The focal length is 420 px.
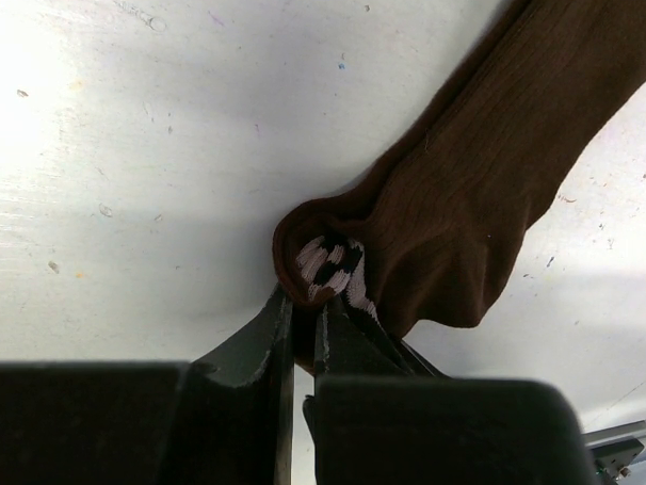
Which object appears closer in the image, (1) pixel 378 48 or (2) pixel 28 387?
(2) pixel 28 387

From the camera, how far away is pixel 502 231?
178 millimetres

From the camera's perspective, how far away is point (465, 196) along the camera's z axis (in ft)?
0.530

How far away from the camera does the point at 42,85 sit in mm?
102

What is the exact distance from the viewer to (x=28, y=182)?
11.2 cm

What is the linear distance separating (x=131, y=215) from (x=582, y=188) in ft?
0.644

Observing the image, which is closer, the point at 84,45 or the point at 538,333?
the point at 84,45

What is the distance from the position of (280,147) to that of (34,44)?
6.7 cm

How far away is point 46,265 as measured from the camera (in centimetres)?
12.6

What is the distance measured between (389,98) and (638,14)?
0.098 metres

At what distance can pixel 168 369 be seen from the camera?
34 mm

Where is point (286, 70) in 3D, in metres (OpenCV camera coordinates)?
(-0.011, -0.050, 0.121)

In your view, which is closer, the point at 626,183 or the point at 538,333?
the point at 626,183

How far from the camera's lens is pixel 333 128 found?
0.136 metres

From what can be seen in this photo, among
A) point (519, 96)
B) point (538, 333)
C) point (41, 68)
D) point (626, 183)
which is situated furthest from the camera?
point (538, 333)

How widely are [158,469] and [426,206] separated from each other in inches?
5.46

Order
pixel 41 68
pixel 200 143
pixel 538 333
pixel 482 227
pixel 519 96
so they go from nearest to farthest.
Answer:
pixel 41 68 → pixel 200 143 → pixel 519 96 → pixel 482 227 → pixel 538 333

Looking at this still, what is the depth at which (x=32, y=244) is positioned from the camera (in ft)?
0.397

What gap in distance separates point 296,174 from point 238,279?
45mm

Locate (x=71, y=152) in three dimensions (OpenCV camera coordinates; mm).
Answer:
(-68, -24, 112)

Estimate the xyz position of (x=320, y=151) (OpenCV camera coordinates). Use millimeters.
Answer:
(-1, -30, 138)

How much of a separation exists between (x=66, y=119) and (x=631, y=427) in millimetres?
552

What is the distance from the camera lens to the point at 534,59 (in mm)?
143
